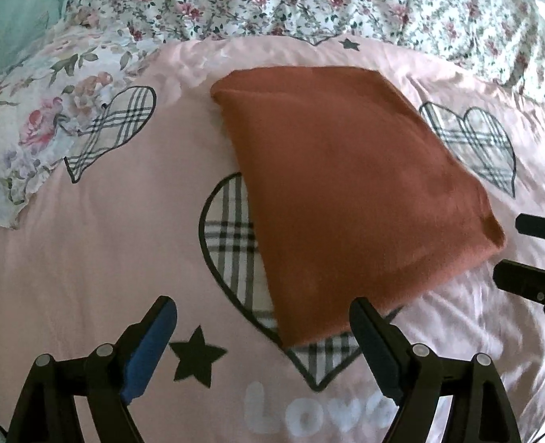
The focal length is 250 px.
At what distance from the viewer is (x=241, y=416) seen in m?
0.133

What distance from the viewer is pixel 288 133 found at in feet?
0.701

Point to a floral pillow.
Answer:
(28, 134)

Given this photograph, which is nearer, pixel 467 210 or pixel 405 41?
pixel 467 210

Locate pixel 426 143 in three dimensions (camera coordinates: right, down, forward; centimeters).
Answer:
(16.4, -8.4, 21.7)

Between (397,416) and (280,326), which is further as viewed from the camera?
(280,326)

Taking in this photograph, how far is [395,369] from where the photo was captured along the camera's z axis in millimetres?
64

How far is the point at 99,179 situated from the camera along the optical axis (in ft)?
0.826

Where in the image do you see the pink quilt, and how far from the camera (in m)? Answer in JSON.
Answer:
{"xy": [107, 243], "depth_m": 0.207}

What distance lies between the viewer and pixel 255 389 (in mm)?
145

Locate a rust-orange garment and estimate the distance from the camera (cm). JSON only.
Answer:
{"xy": [347, 186], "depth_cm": 18.9}

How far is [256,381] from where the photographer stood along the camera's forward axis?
0.486 ft

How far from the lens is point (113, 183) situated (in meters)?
0.247

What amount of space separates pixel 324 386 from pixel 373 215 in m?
0.133

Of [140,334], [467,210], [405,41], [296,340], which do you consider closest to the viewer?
[140,334]

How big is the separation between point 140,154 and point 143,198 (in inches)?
2.96

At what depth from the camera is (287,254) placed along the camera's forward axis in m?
0.171

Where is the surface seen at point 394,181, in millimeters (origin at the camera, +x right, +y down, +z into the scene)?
(105, -35, 194)

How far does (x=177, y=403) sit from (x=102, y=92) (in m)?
0.479

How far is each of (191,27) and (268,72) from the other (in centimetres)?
27.4
